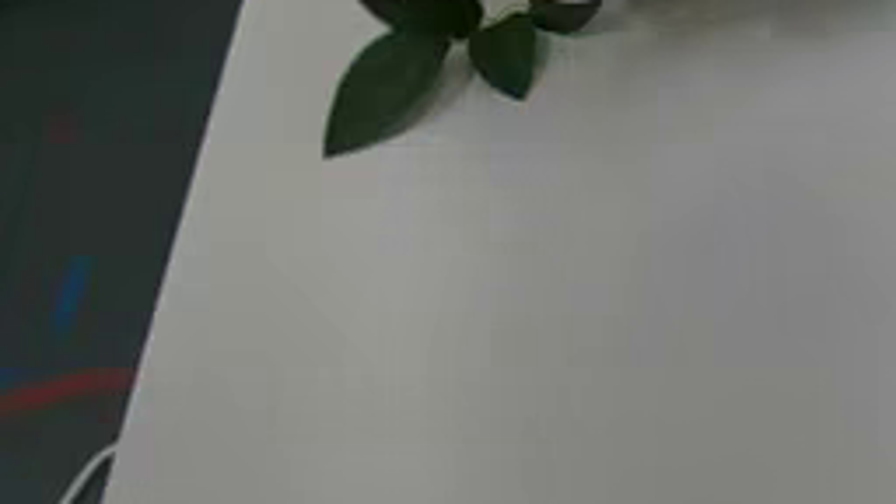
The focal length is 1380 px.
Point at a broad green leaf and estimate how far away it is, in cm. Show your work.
Position in the image: (379, 92)
Edges: (326, 145), (435, 36)
Span in the image = √((435 - 326)² + (145 - 36)²) = 154 px
Physical span ≈ 7.0 cm
Depth = focal length × physical span / span in the image = 1380 × 7.0 / 154 = 62.7 cm
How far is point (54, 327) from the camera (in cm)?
192.6
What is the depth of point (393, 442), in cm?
48.5
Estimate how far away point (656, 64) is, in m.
0.577
